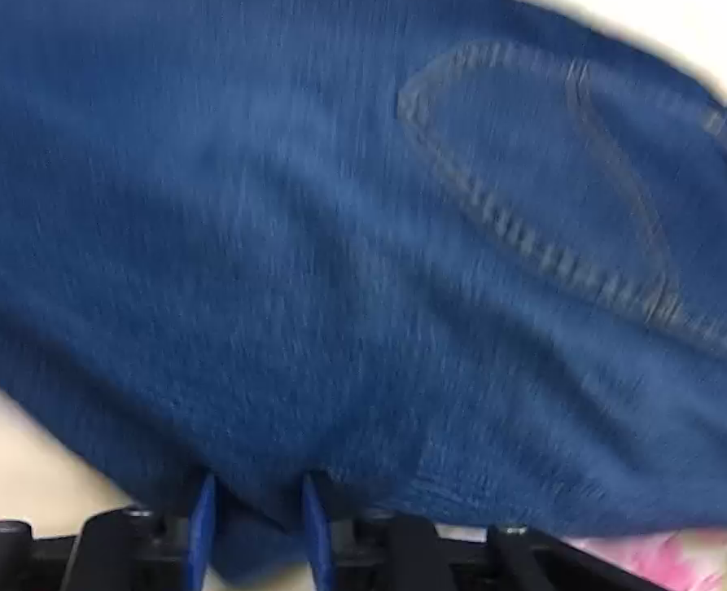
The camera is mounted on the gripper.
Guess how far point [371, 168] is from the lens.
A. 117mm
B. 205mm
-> B. 205mm
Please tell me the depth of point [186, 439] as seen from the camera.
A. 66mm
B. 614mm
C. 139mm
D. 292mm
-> C. 139mm
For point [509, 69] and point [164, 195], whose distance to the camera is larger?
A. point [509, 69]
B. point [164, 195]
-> A. point [509, 69]
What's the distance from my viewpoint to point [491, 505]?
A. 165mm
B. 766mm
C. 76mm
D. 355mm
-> A. 165mm
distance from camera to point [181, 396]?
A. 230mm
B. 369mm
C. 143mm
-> C. 143mm
